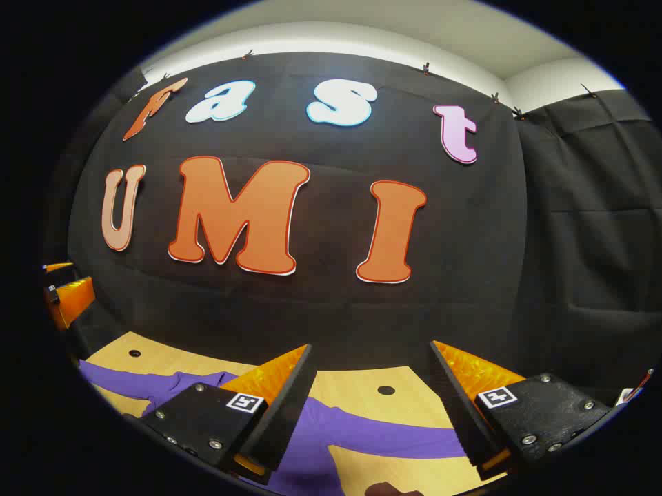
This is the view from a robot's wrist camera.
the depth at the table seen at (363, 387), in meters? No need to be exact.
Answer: 0.54 m.
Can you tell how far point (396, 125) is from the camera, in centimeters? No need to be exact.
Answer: 51 cm.
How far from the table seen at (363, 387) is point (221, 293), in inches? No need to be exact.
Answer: 20 in.
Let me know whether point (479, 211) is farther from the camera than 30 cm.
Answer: Yes.
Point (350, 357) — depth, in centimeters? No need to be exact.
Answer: 61 cm.
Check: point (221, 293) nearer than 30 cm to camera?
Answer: No.
